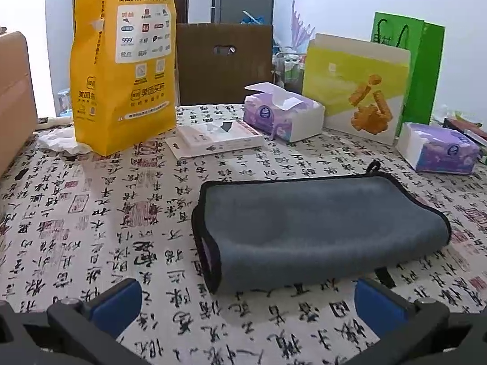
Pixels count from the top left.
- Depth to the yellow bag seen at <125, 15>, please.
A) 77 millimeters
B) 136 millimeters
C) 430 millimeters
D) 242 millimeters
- C) 430 millimeters
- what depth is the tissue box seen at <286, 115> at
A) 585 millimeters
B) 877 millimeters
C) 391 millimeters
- A) 585 millimeters
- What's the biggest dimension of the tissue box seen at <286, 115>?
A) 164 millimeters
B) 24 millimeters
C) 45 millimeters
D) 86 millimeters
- A) 164 millimeters
